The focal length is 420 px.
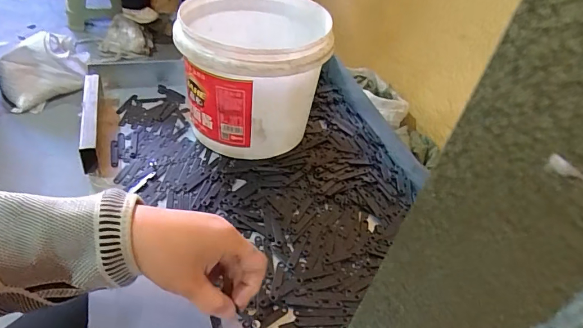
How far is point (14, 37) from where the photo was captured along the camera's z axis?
7.425 ft

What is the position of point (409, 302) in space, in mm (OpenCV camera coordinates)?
(26, 31, 96)

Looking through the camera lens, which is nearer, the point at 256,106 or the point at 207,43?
the point at 207,43

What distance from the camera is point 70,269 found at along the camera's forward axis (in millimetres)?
300

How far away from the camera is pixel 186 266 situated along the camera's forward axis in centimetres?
30.8

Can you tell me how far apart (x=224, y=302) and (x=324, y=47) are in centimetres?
30.3

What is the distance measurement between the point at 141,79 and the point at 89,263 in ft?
1.379

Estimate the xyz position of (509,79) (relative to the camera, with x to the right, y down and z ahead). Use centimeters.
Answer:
(3.2, -1.3, 6.7)

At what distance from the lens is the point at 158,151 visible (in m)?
0.539

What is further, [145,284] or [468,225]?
[145,284]

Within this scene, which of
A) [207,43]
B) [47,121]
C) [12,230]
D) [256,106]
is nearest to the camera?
[12,230]

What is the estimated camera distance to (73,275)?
0.976 feet

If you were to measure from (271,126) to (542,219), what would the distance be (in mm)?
467

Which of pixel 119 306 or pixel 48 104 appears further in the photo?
pixel 48 104

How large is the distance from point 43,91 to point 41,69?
10.3 centimetres

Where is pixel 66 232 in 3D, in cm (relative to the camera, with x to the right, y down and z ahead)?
(-16.5, 5.0, 29.1)

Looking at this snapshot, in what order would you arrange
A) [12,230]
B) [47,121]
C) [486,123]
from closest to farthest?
[486,123] < [12,230] < [47,121]

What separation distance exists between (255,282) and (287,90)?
0.761 ft

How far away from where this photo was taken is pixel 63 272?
0.991 feet

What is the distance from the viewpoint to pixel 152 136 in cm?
55.8

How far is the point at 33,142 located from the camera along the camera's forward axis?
69.20 inches

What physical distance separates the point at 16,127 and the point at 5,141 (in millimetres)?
100

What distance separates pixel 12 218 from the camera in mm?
289
